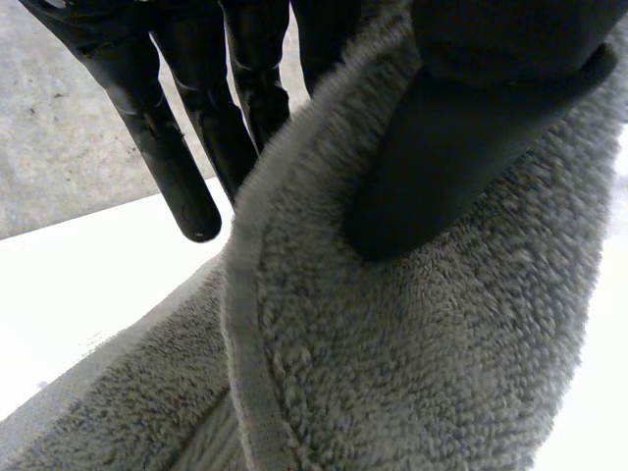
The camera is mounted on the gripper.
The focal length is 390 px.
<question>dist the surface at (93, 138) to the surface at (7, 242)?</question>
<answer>7.2 in</answer>
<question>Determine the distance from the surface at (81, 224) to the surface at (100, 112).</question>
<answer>6.7 in</answer>
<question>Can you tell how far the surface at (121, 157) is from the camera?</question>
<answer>23.3 in</answer>
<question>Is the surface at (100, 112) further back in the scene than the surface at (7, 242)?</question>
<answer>yes</answer>
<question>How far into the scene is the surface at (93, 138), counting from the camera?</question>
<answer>22.1 in</answer>
